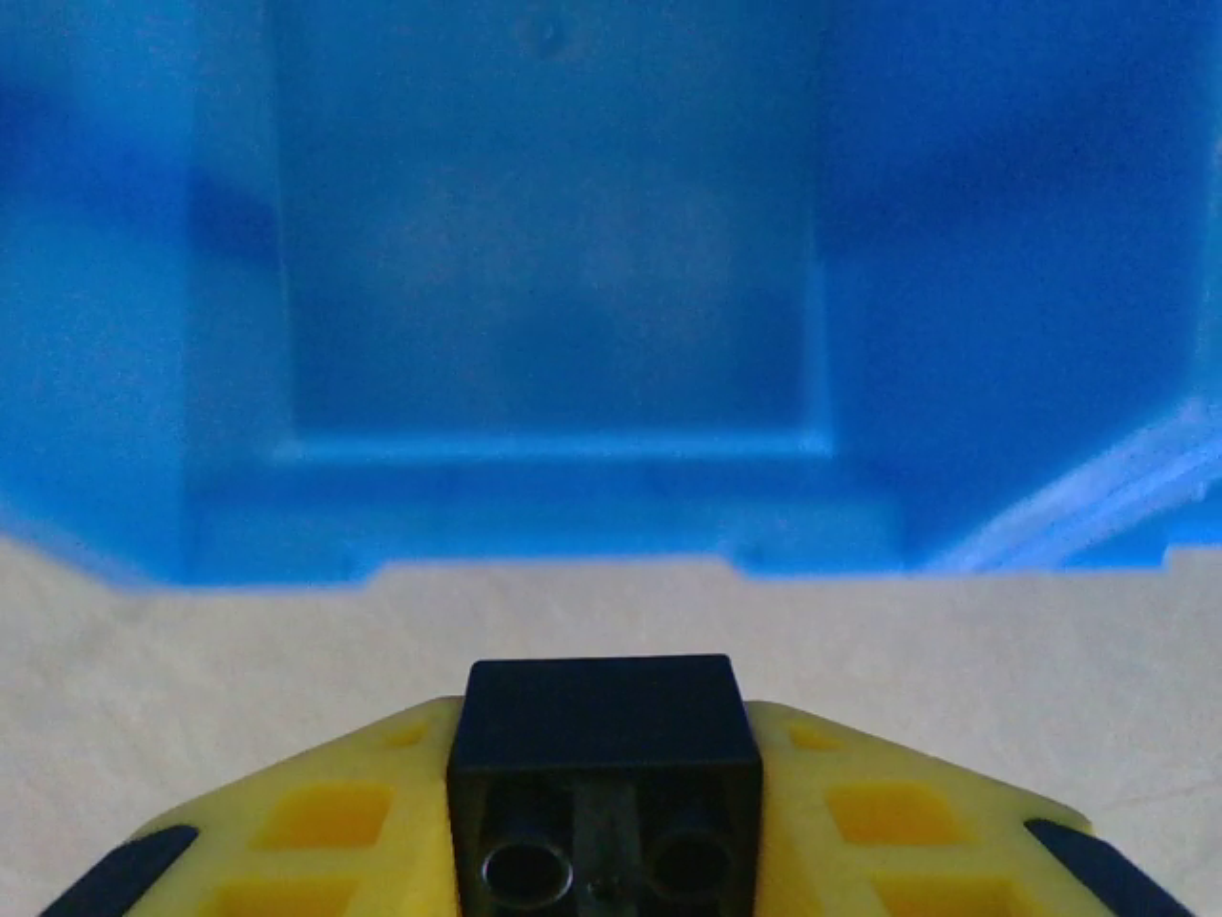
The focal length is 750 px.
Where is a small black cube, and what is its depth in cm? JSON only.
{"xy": [604, 782], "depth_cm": 7.2}
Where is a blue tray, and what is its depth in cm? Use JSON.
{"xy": [774, 285], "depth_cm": 17.9}
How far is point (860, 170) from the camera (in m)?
0.152
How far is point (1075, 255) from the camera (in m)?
0.090
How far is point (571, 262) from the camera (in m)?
0.176
